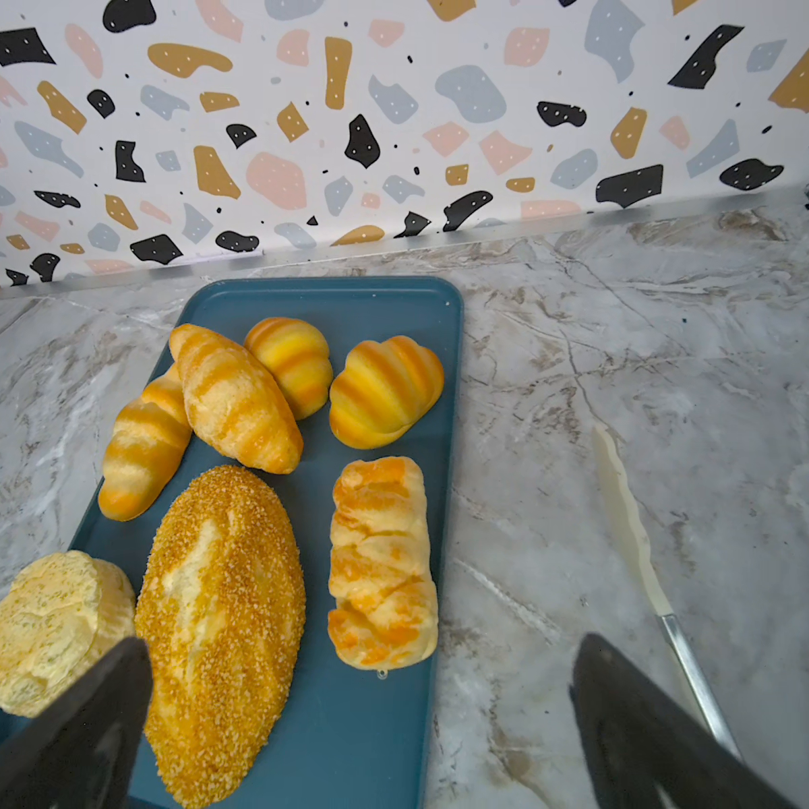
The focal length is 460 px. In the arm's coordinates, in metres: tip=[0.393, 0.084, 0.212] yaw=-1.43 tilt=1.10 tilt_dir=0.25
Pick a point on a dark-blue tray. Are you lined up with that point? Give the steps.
Dark-blue tray: pixel (346, 748)
Going straight down, the gripper lands at: (429, 711)
Error right in the image ≈ -0.047 m
Error up in the image ≈ -0.013 m
Image right, in the arm's axes = (cos(yaw), sin(yaw)) = (cos(-1.43), sin(-1.43)) = (0.140, -0.990)
Image up, in the arm's axes = (-sin(yaw), cos(yaw)) = (0.990, 0.140)
Move = error right × image right + error up × image up = -0.047 × (0.140, -0.990) + (-0.013) × (0.990, 0.140) = (-0.019, 0.045) m
Goal = tip + move = (0.393, 0.084) + (-0.019, 0.045) = (0.374, 0.129) m
Distance to move = √((-0.019)² + 0.045²) = 0.049 m
Lined up (within 0.02 m)? 0.049 ≥ 0.02, so no
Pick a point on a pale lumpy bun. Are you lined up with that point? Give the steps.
Pale lumpy bun: pixel (63, 616)
Going straight down, the gripper lands at: (429, 711)
Error right in the image ≈ -0.204 m
Error up in the image ≈ 0.046 m
Image right, in the arm's axes = (cos(yaw), sin(yaw)) = (cos(-1.43), sin(-1.43)) = (0.140, -0.990)
Image up, in the arm's axes = (-sin(yaw), cos(yaw)) = (0.990, 0.140)
Move = error right × image right + error up × image up = -0.204 × (0.140, -0.990) + 0.046 × (0.990, 0.140) = (0.017, 0.208) m
Goal = tip + move = (0.393, 0.084) + (0.017, 0.208) = (0.410, 0.292) m
Distance to move = √(0.017² + 0.208²) = 0.209 m
Lined up (within 0.02 m)? 0.209 ≥ 0.02, so no
